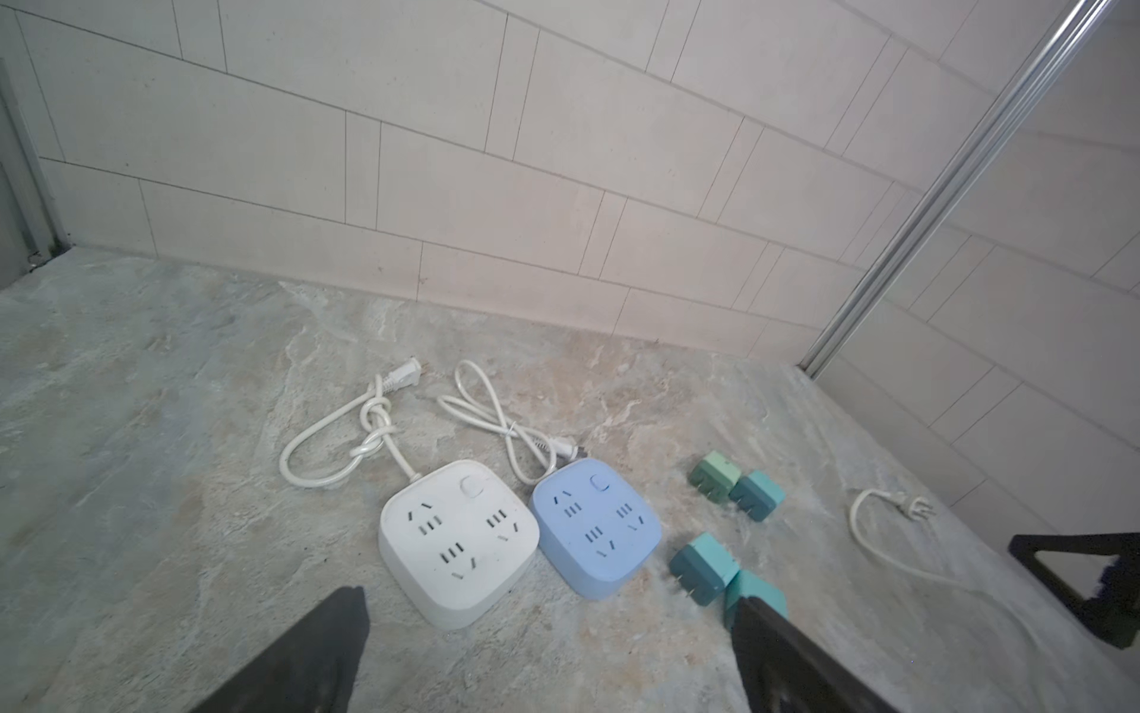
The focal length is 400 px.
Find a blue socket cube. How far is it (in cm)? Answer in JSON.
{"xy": [599, 528], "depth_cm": 32.5}
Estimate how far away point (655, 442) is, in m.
0.48
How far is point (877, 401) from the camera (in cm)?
74.0
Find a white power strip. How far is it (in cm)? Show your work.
Location: (457, 526)
Endpoints: (412, 483), (502, 594)
Apparent size = sqrt((502 - 412)^2 + (594 - 483)^2) = 143 px
True size: about 10.1 cm
Distance = focal length * true size / apparent size = 400 * 10.1 / 143 = 28.3 cm
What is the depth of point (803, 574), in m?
0.40
